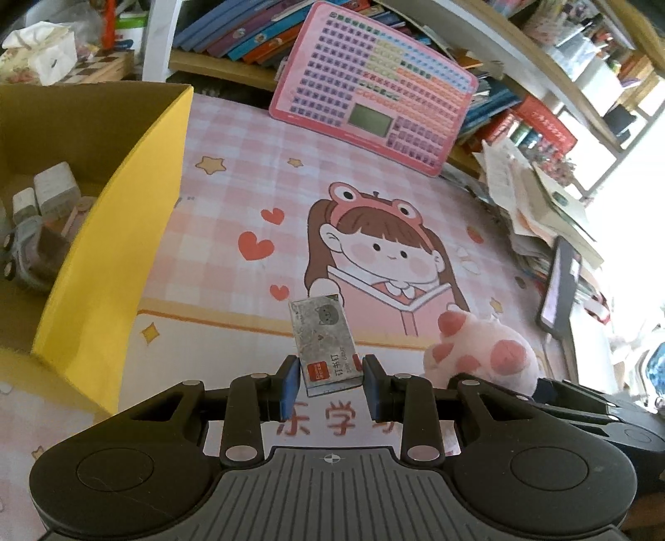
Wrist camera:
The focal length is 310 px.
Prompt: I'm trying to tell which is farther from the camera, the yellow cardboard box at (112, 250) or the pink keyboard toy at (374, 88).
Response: pink keyboard toy

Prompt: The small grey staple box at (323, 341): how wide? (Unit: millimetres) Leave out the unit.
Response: 28

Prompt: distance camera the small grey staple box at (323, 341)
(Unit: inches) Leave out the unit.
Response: 6.0

